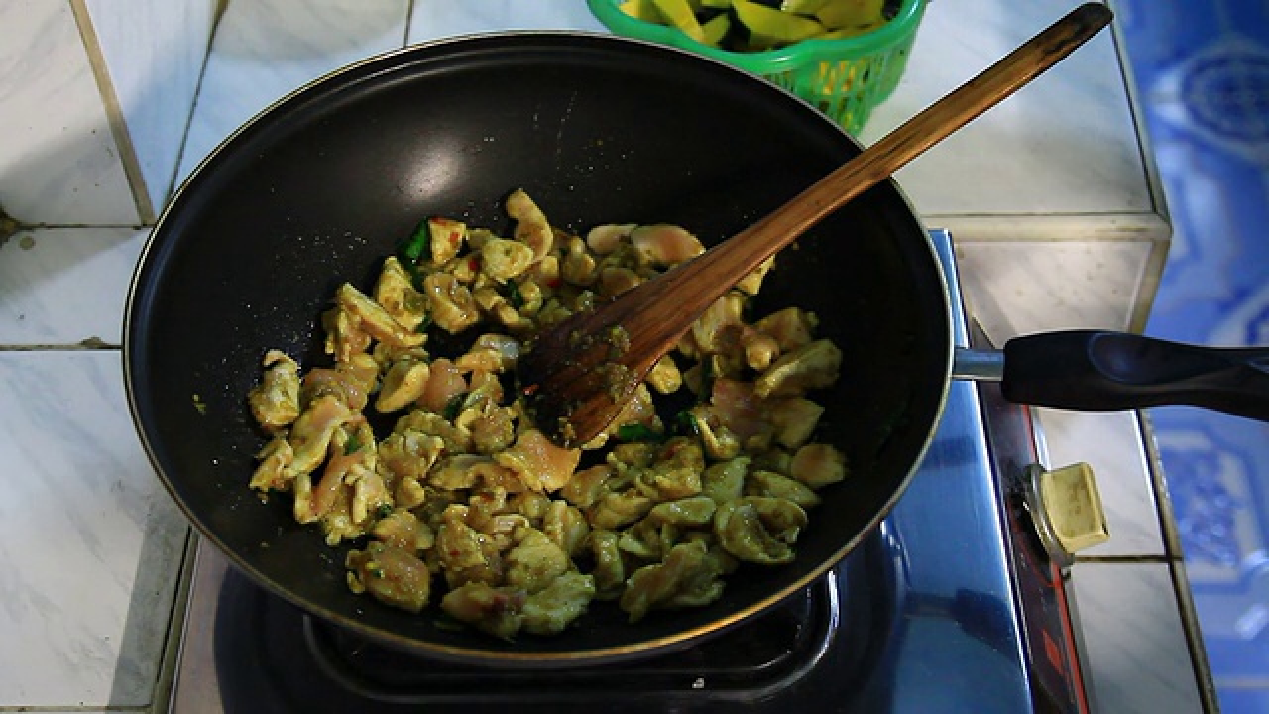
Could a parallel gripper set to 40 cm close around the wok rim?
yep
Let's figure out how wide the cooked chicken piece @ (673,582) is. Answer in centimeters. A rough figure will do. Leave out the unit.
2
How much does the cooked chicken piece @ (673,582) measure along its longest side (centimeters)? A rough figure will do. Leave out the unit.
4
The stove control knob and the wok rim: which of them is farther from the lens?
stove control knob
